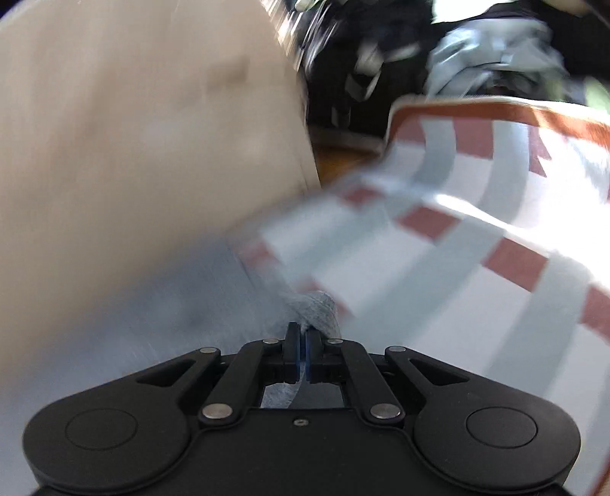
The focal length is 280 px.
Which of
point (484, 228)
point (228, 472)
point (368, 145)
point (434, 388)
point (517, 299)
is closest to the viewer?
point (228, 472)

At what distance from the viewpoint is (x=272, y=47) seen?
327 millimetres

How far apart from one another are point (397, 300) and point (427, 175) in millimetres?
231

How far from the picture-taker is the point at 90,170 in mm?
268

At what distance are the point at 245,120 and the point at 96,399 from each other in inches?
15.30

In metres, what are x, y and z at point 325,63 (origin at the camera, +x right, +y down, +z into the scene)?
(0.047, -0.345, 0.398)

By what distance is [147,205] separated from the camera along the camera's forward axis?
0.331m

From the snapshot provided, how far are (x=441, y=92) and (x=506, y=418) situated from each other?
0.411m

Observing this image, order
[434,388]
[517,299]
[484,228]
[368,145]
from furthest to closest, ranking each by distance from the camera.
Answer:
1. [368,145]
2. [484,228]
3. [517,299]
4. [434,388]

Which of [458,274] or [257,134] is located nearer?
[458,274]

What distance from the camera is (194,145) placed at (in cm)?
33.7

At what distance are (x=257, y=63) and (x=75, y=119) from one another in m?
0.260

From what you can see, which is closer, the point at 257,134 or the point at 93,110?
the point at 93,110

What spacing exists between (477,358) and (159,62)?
0.465 meters

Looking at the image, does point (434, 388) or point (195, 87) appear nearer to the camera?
point (434, 388)

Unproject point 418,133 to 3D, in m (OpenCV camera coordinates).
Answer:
(0.183, -0.196, 0.370)

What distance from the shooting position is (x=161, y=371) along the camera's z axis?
7.3cm

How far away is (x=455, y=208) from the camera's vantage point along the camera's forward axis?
0.323 m

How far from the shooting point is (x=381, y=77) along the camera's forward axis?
37.6 cm

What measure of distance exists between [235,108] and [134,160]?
0.154 metres

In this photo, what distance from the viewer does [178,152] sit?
12.93 inches

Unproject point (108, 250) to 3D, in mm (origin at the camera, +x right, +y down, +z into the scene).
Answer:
(-258, -17, 321)

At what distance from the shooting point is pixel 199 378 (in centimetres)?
7.0
